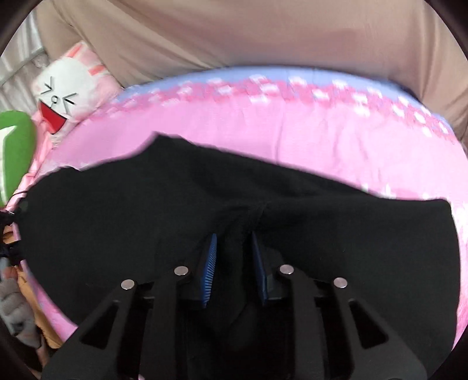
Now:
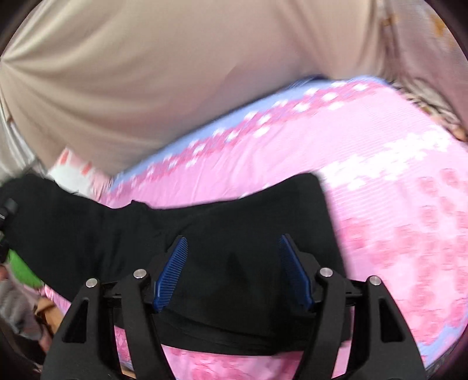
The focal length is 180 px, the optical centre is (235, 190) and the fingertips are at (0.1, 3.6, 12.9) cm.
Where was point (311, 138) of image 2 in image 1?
[416, 152]
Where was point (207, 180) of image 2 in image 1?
[296, 134]
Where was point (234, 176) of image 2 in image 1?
[344, 147]
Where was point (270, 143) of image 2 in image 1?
[376, 132]
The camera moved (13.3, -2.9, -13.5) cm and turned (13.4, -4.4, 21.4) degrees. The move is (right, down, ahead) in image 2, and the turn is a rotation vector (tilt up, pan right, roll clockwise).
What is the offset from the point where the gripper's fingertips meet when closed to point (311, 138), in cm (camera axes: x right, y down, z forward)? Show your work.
In image 1: (416, 152)
Lens distortion: too large to triangulate
Estimated depth ≈ 30.8 cm
Right of the camera ≈ 14.3 cm
Down from the camera ≈ -9.9 cm
From the fingertips = (right, down, depth) - fingertips = (14.3, -9.9, 30.8) - (0.1, 3.6, 12.9) = (14.2, -13.5, 17.9) cm
If I closed now, would that point be between the fingertips? no
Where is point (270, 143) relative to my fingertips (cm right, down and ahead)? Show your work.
In image 1: (376, 132)
Lens distortion: too large to triangulate
Estimated depth ≈ 35.3 cm
Right of the camera ≈ 7.1 cm
Down from the camera ≈ -9.6 cm
From the fingertips = (right, down, depth) - fingertips = (7.1, -9.6, 35.3) - (0.1, 3.6, 12.9) = (7.0, -13.2, 22.4) cm
If I closed now, would that point be between the fingertips? no
